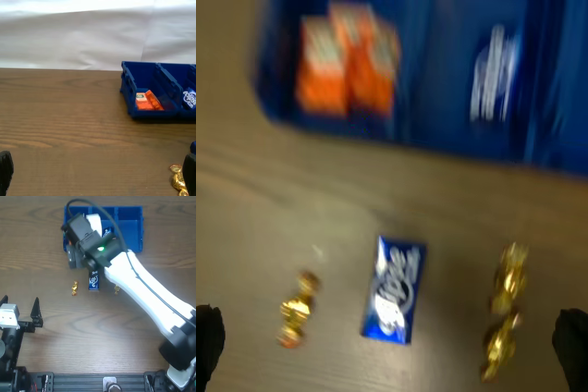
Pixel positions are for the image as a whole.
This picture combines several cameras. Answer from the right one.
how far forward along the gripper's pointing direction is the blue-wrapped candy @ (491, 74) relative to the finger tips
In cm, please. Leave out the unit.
25.4

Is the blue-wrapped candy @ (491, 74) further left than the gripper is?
No.

